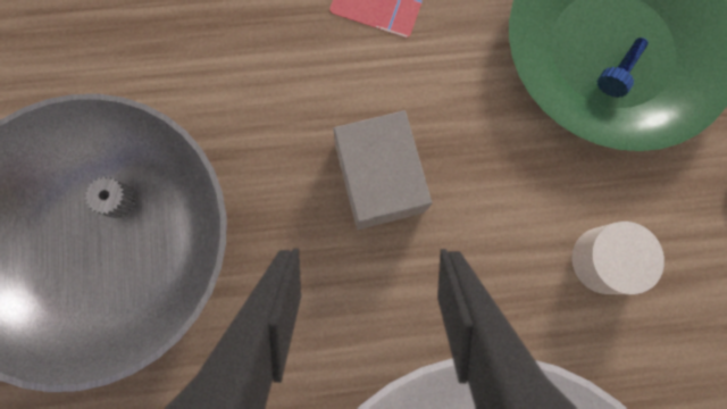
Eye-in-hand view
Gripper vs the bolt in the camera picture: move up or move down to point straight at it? Shift up, then it points at the bolt.
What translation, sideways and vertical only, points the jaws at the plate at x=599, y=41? Needs 14.6 centimetres right and 6.1 centimetres up to point at the plate at x=599, y=41.
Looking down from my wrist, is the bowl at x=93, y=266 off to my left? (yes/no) Yes.
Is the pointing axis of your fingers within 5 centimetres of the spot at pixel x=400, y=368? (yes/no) No.
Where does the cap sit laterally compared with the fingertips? Close to 13.4 centimetres right.
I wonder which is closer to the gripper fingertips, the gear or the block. My pick is the block.
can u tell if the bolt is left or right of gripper From what I can see, right.
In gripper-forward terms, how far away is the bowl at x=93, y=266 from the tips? About 10.6 centimetres, forward only.
